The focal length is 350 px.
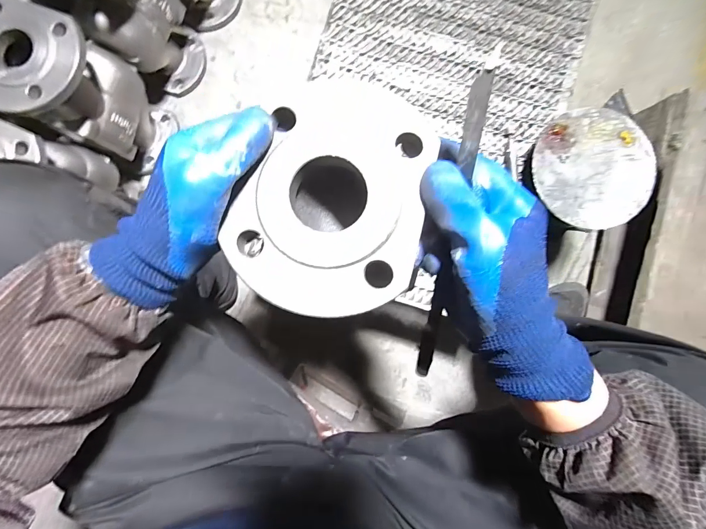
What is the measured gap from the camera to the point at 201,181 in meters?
0.206

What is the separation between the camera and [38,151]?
0.442 m

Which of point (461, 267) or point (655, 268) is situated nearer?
point (461, 267)

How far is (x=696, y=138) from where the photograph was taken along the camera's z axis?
1.845 ft

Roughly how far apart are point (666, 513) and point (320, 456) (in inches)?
10.65

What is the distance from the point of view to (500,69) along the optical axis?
0.527 m

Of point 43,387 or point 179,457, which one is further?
point 179,457

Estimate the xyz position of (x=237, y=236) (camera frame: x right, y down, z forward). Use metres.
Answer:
(-0.079, -0.019, 0.235)

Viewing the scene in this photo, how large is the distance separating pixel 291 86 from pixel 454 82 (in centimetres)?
35.9

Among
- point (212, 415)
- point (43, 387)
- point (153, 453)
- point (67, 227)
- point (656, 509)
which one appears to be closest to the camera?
point (656, 509)

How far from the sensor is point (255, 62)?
0.725 m

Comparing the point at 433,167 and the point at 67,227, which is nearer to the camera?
the point at 433,167

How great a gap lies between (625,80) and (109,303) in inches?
38.56

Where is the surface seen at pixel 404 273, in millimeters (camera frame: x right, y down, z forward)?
(33, 6, 223)

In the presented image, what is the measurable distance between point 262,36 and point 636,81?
78.6 cm

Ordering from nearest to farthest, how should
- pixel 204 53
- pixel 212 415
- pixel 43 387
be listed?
pixel 43 387
pixel 212 415
pixel 204 53

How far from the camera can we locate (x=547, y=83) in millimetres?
520

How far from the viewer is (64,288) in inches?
7.87

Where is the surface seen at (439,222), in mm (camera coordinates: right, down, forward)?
(52, -25, 207)

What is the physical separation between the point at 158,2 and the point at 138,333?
0.598 meters

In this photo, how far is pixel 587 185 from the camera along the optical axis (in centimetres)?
47.5

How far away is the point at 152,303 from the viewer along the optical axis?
0.764 feet

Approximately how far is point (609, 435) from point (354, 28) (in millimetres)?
577
